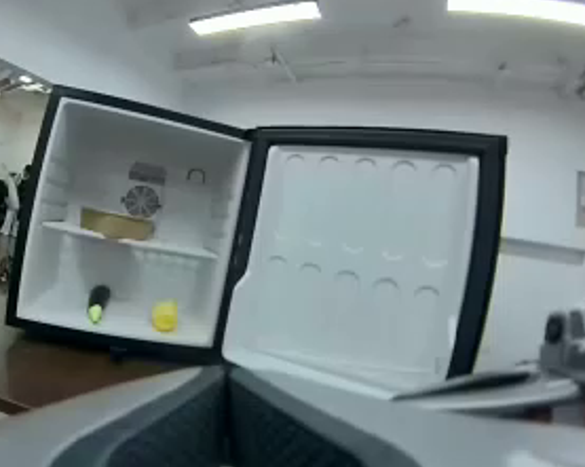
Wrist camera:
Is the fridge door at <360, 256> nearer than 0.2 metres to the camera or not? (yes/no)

no

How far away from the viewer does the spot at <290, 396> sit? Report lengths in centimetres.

9.1

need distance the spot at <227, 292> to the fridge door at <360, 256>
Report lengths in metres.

0.245

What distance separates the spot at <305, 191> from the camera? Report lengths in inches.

21.8

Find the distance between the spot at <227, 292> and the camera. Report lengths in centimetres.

57.6

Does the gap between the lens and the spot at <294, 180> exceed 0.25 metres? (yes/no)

yes

